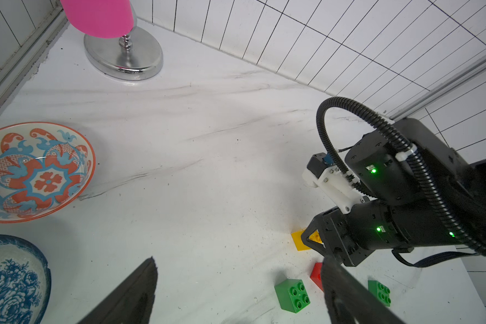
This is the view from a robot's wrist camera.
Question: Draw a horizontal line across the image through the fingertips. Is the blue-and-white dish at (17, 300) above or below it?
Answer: below

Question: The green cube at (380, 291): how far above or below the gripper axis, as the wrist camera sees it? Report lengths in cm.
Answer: down: 29 cm

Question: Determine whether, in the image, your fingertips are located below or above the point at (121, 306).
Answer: above

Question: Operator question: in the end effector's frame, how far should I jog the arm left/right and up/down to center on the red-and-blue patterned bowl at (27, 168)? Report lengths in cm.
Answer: left: 27 cm; down: 3 cm

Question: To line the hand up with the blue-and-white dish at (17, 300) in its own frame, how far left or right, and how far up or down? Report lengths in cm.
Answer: left: 23 cm; down: 13 cm

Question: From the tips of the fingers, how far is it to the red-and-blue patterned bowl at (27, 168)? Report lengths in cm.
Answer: 31 cm

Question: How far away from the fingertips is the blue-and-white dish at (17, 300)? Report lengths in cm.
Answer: 27 cm

